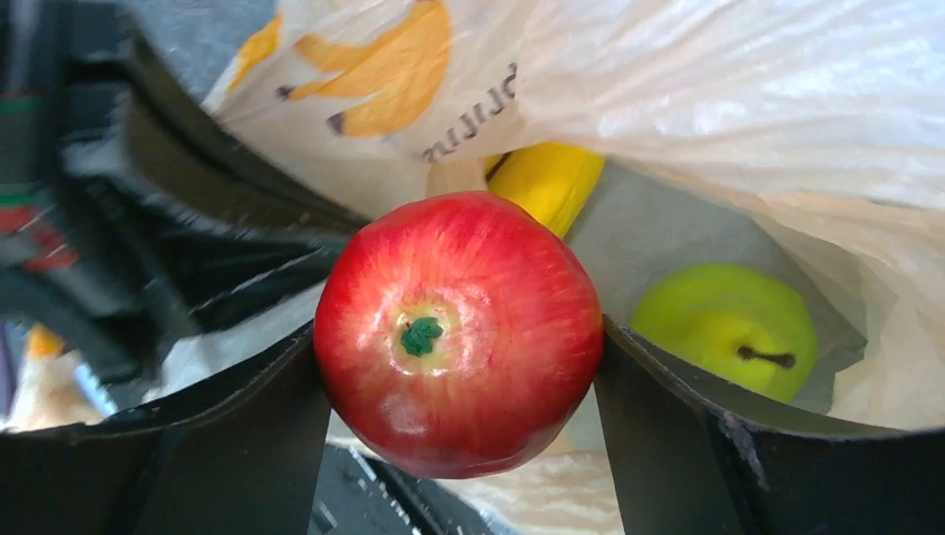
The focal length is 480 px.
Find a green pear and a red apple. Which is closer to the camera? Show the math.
Green pear: at (724, 323), depth ≈ 17.0 cm
Red apple: at (457, 329), depth ≈ 10.3 cm
Comparison: 10.3 < 17.0
Answer: red apple
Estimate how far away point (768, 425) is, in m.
0.066
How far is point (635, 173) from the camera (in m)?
0.254
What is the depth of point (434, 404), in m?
0.102
